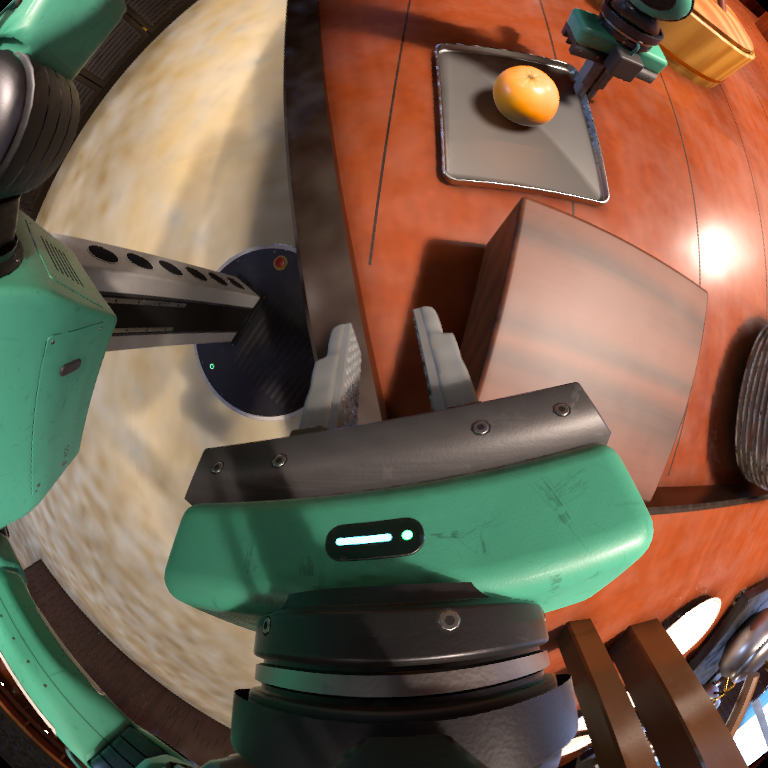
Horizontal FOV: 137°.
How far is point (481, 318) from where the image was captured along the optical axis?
0.24 meters

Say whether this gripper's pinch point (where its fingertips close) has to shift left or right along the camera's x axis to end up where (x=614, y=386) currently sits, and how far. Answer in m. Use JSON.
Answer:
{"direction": "right", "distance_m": 0.162}

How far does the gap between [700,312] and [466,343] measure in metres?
0.22

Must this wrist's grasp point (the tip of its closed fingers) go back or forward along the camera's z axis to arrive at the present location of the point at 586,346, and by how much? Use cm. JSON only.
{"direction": "forward", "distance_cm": 2.3}

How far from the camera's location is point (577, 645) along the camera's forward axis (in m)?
0.25

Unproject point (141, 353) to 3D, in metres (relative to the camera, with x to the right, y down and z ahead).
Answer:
(-1.242, -0.156, 1.321)

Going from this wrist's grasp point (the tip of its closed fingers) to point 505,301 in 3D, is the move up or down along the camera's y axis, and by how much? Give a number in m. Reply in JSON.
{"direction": "up", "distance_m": 0.025}

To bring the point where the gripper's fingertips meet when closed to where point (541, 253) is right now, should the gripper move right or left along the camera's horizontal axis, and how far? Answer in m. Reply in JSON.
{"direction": "right", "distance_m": 0.101}

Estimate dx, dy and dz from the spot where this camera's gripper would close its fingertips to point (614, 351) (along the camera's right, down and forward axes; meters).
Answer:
(0.159, 0.004, 0.021)

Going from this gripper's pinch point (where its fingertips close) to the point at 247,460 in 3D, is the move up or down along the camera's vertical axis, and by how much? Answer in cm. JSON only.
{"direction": "down", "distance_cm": 4.7}

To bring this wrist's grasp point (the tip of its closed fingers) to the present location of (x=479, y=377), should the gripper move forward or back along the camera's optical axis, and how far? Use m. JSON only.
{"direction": "forward", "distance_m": 0.037}

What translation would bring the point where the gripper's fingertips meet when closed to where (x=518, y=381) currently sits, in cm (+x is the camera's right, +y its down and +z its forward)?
(8.5, 2.5, 3.2)

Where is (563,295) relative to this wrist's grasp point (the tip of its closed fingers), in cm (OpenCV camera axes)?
(11.6, -3.1, 2.0)

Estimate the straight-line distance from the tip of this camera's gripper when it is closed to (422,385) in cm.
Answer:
17.7

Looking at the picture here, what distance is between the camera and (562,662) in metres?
0.31

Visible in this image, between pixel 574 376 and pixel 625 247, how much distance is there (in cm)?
10.5

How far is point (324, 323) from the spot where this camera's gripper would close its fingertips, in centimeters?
15.6

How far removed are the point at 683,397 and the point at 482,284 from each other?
0.20 meters

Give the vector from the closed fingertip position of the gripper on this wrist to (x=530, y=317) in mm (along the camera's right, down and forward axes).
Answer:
(92, -16, 25)

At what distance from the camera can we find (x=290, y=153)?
289mm
